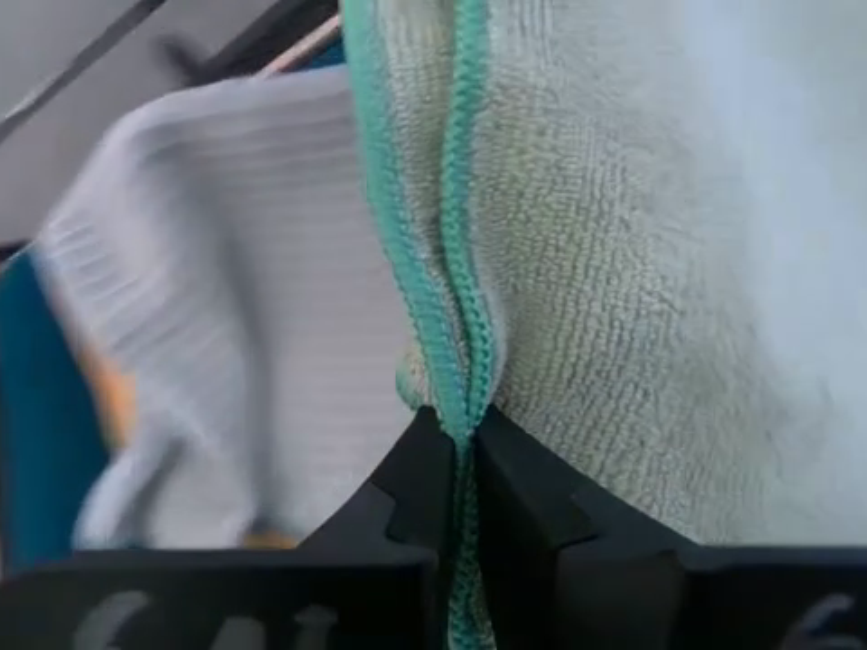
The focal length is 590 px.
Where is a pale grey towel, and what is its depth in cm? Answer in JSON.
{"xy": [224, 309], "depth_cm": 21.7}
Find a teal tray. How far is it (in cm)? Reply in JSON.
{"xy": [37, 425], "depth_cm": 24.0}
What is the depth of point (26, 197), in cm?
171.7
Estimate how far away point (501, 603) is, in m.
0.080
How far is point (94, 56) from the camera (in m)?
1.687
